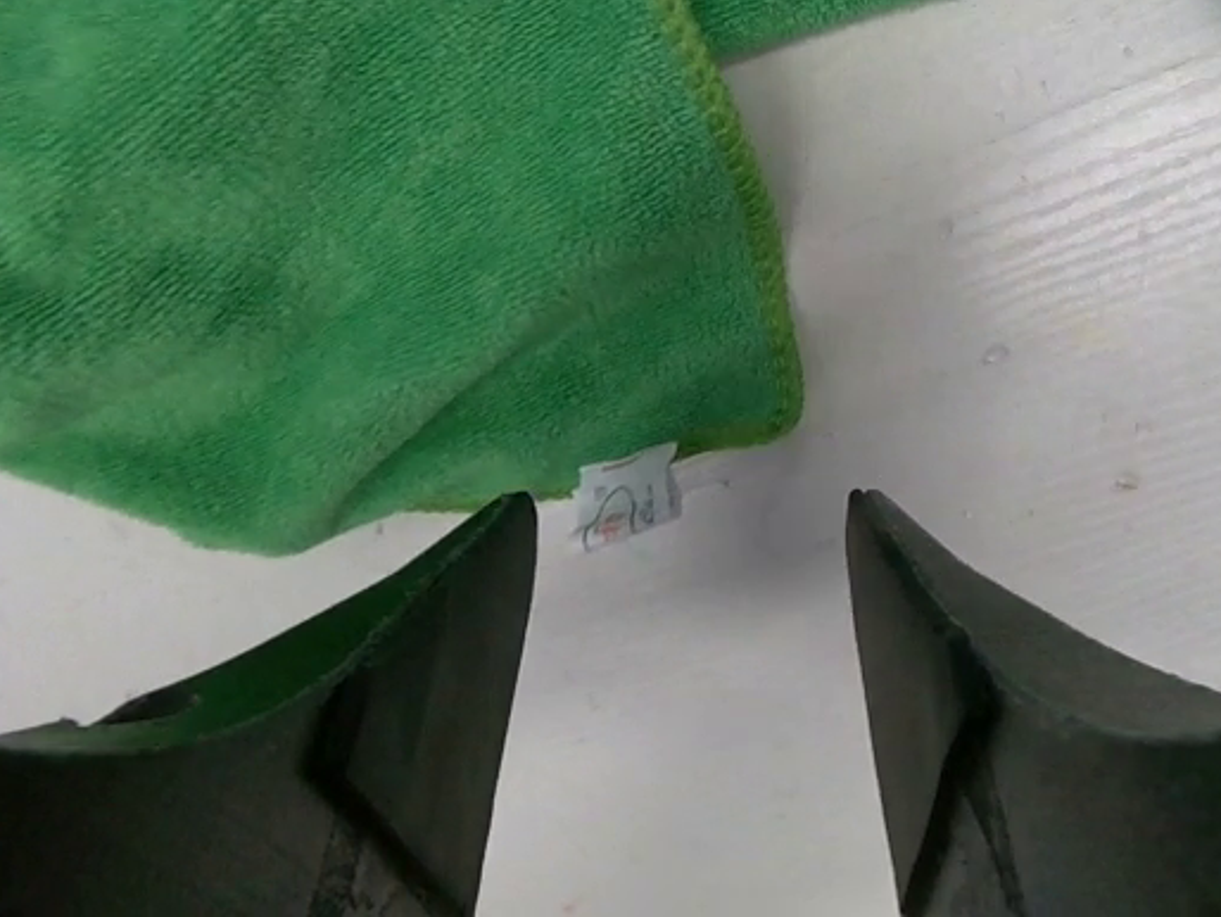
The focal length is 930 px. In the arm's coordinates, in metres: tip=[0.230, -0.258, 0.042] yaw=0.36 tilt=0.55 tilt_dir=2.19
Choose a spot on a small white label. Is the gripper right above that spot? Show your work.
Small white label: at (625, 495)
Where the gripper would land: (722, 438)
Offset right in the picture ≈ -0.018 m
Offset up in the picture ≈ -0.011 m
Picture right, in the arm's axes = (cos(yaw), sin(yaw)) = (cos(0.36), sin(0.36)) = (0.936, 0.352)
Picture up, in the arm's axes = (-sin(yaw), cos(yaw)) = (-0.352, 0.936)
Move = offset right × picture right + offset up × picture up = -0.018 × (0.936, 0.352) + (-0.011) × (-0.352, 0.936) = (-0.013, -0.017) m
Goal = tip + move = (0.230, -0.258) + (-0.013, -0.017) = (0.217, -0.275) m
Length of the move = √((-0.013)² + (-0.017)²) = 0.021 m
Lined up (within 0.02 m)? 0.021 ≥ 0.02, so no
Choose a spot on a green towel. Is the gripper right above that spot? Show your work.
Green towel: at (374, 214)
Where the gripper would land: (722, 438)
Offset right in the picture ≈ -0.055 m
Offset up in the picture ≈ 0.043 m
Picture right, in the arm's axes = (cos(yaw), sin(yaw)) = (cos(0.36), sin(0.36)) = (0.936, 0.352)
Picture up, in the arm's axes = (-sin(yaw), cos(yaw)) = (-0.352, 0.936)
Move = offset right × picture right + offset up × picture up = -0.055 × (0.936, 0.352) + 0.043 × (-0.352, 0.936) = (-0.067, 0.021) m
Goal = tip + move = (0.230, -0.258) + (-0.067, 0.021) = (0.163, -0.237) m
Length of the move = √((-0.067)² + 0.021²) = 0.070 m
Lined up (within 0.02 m)? 0.070 ≥ 0.02, so no
